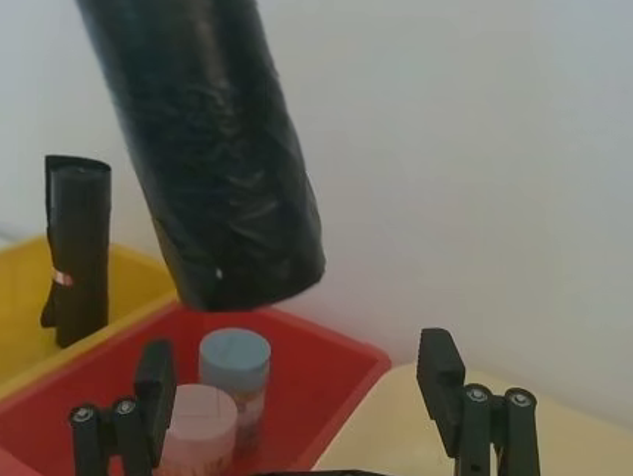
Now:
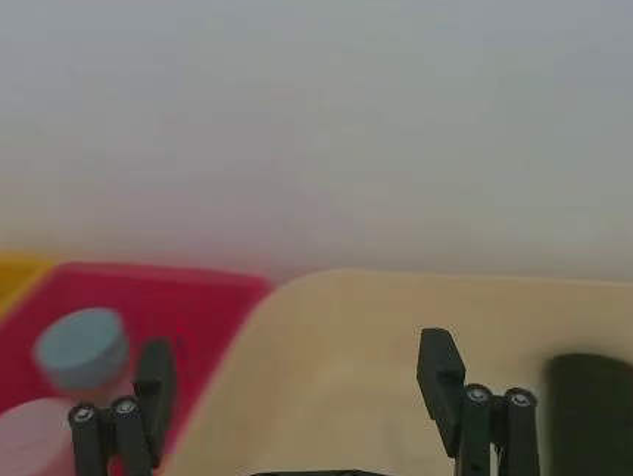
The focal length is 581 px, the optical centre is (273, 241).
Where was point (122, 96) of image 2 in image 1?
[314, 171]
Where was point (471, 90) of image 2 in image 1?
[609, 261]
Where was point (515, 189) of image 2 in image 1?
[618, 349]
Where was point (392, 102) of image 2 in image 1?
[539, 249]
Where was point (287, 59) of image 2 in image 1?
[466, 190]
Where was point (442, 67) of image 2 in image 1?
[591, 236]
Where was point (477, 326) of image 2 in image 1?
[556, 452]
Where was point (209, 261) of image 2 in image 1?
[326, 325]
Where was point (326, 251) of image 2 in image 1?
hidden
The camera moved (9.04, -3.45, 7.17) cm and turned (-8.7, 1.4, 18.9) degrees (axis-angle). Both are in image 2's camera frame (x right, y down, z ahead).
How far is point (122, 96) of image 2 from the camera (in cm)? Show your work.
In image 1: (314, 171)
Lens distortion: small
With the camera's turn undone = (314, 171) rotated by (8.7, -1.4, -18.9) degrees = (261, 73)
Disparity in x = 261 - 122 = 139 px
Pixels from centre = 261 - 273 = -12 px
Depth = (focal length * move right - pixels from centre * move ahead) / disparity = (581 * 9.04 - (-12) * 7.17) / 139 = (5252.24 - (-86.04)) / 139 = 5338.28 / 139 = 38.4 cm
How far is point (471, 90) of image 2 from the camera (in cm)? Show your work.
In image 1: (609, 261)
Lens distortion: small
With the camera's turn undone = (609, 261) rotated by (8.7, -1.4, -18.9) degrees = (571, 65)
Disparity in x = 571 - 471 = 100 px
Pixels from centre = 571 - 273 = 298 px
Depth = (focal length * move right - pixels from centre * move ahead) / disparity = (581 * 9.04 - 298 * 7.17) / 100 = (5252.24 - 2136.66) / 100 = 3115.58 / 100 = 31.2 cm
